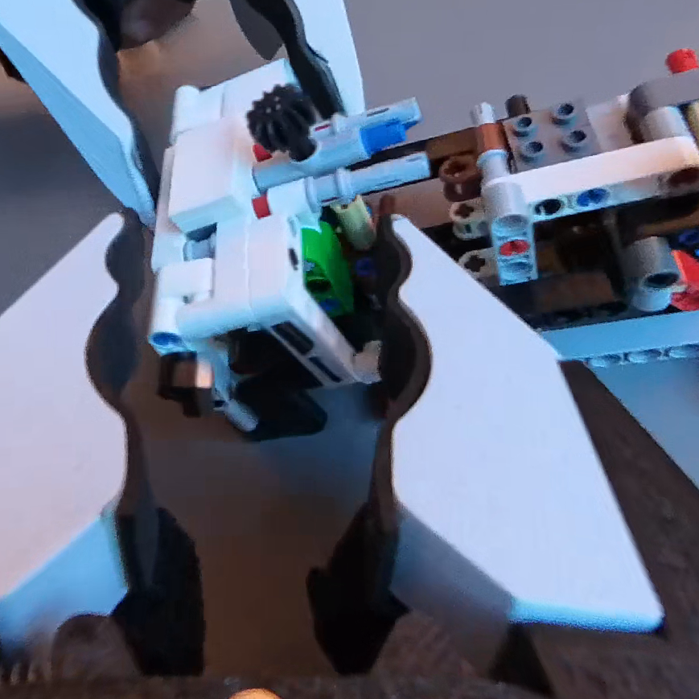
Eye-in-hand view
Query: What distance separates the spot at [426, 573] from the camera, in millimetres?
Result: 73 millimetres.
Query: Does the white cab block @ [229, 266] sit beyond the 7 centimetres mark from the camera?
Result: Yes.
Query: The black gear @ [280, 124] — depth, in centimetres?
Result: 12.0 centimetres.
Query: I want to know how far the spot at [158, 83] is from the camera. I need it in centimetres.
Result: 26.3 centimetres.
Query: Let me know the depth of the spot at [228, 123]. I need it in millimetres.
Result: 140 millimetres.
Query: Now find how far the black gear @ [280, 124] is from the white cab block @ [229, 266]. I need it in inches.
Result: 1.1 inches.
